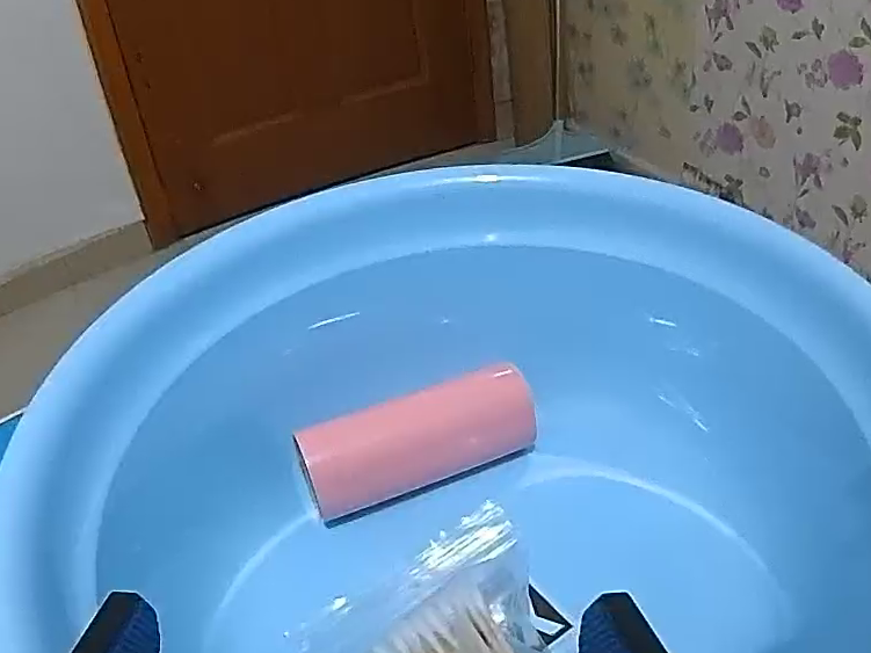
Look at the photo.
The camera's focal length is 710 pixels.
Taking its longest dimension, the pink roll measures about 87 millimeters.
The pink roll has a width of 35 millimeters.
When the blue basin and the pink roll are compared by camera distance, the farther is the pink roll.
